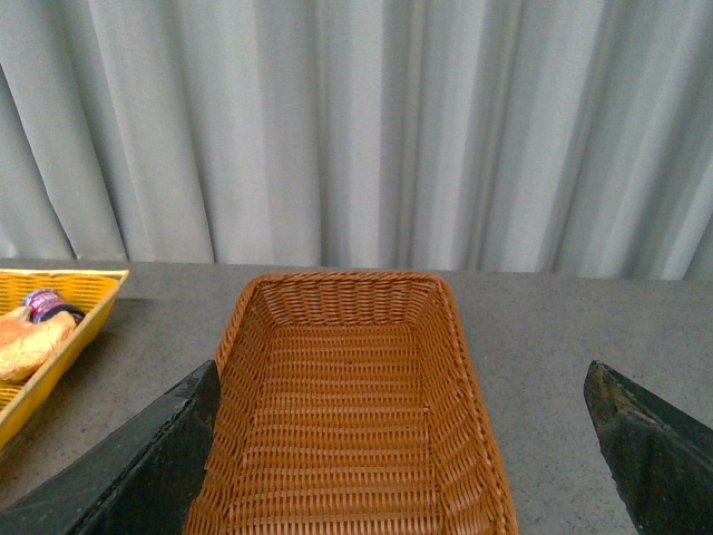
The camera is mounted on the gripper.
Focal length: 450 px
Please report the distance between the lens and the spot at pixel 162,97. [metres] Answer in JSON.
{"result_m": 0.567}

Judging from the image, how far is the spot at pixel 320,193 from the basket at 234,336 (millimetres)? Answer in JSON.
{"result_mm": 296}

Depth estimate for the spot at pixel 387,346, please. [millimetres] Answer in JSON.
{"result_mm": 522}

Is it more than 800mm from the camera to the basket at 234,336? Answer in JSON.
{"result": false}

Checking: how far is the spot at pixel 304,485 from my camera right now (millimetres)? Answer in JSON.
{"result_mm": 365}

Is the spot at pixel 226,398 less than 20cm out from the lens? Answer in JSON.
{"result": false}

